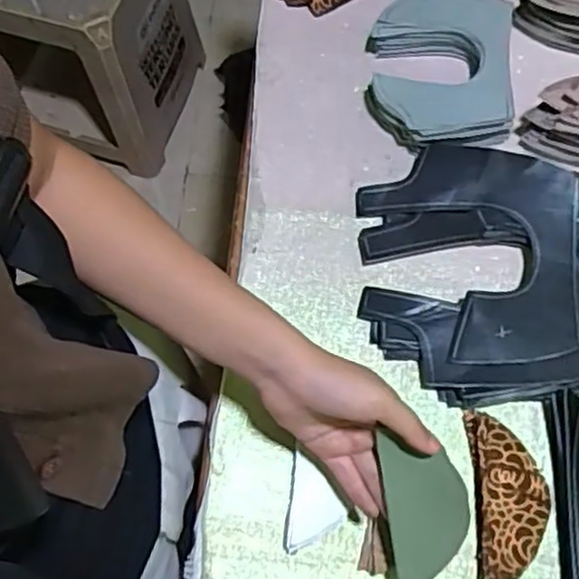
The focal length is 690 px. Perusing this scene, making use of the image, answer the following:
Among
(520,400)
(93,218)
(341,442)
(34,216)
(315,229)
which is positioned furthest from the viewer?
(315,229)

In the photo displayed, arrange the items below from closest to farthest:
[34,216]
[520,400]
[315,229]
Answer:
[34,216] → [520,400] → [315,229]

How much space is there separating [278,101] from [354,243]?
149 millimetres

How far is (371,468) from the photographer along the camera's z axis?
468 mm

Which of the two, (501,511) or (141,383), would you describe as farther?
(501,511)

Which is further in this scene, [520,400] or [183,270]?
[520,400]

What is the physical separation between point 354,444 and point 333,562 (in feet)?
0.310

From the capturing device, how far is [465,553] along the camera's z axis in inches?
19.65

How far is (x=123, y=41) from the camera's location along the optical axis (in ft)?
3.680

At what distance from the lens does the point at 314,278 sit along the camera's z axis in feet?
1.873

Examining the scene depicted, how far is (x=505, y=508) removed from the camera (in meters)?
0.492

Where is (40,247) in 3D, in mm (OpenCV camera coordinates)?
(-135, -23, 370)

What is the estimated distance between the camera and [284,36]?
2.120ft

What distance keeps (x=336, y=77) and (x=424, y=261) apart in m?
0.192

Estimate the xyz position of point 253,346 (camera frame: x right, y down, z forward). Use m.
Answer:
(-0.022, 0.035, 0.431)

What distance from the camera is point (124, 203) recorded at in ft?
1.343

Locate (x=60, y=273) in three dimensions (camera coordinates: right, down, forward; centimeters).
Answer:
(-12.9, -0.9, 38.5)

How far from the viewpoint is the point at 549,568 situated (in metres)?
0.498

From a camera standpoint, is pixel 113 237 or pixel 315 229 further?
pixel 315 229

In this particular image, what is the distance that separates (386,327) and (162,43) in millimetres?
886

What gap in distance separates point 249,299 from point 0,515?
8.41 inches

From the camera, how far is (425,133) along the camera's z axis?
0.574 m

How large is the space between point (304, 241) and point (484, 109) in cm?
18.3
